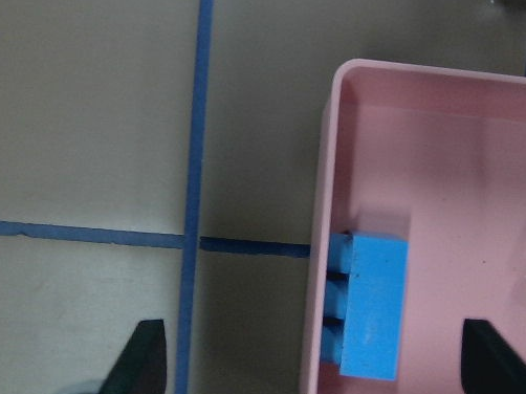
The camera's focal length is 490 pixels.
How far does the hand need to go straight ahead to be even with the blue block at (368, 337), in centimeters? Number only.
15.8
teleop check: sideways distance from claw to the blue block at (368, 337), in centimeters?
4.6 right
